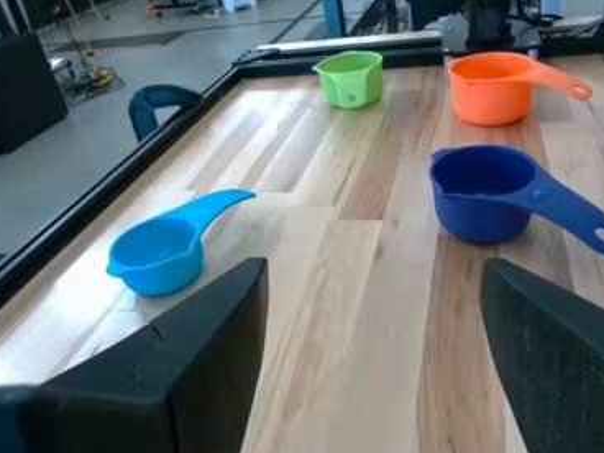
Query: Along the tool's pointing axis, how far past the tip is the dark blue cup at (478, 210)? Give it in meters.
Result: 0.241m
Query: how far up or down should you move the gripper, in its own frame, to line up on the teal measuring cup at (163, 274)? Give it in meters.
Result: down by 0.126m
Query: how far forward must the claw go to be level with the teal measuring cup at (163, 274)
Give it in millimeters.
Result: 233mm
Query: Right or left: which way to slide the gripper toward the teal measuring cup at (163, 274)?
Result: left
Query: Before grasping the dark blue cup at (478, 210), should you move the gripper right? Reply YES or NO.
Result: YES
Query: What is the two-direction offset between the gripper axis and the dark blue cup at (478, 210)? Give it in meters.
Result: right by 0.088m; down by 0.081m
